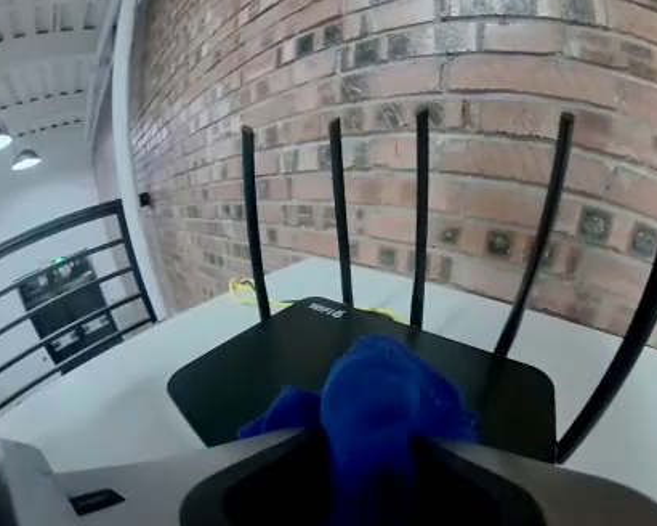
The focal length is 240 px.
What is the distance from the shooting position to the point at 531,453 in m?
0.078

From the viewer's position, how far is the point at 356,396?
91 mm

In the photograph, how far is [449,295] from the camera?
0.355m

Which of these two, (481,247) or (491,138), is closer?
(491,138)

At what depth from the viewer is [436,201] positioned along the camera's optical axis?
1.196ft

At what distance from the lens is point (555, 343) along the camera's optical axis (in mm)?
214

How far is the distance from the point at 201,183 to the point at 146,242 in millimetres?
732

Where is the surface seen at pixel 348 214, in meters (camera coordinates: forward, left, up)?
(0.486, -0.039, 0.099)

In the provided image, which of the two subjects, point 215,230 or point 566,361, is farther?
point 215,230

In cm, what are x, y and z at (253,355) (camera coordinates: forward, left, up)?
(18.8, 6.3, -7.4)

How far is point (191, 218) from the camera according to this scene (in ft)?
3.280

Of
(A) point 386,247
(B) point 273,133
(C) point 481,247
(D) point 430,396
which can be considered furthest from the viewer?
(B) point 273,133

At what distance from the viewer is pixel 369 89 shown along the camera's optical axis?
0.386 meters

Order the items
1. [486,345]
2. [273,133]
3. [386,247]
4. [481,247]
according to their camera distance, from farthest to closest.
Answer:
[273,133] → [386,247] → [481,247] → [486,345]

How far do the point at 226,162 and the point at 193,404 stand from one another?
73.4 cm

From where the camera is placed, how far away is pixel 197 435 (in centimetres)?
11.8

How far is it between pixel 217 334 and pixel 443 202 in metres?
0.382

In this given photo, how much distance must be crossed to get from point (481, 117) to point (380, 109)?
0.167 meters

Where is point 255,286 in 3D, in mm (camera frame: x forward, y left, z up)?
(243, 74, -22)

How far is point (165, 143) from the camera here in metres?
1.023

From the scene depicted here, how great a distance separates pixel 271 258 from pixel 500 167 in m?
0.587

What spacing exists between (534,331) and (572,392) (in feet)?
0.375

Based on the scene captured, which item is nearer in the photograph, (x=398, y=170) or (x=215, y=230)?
(x=398, y=170)
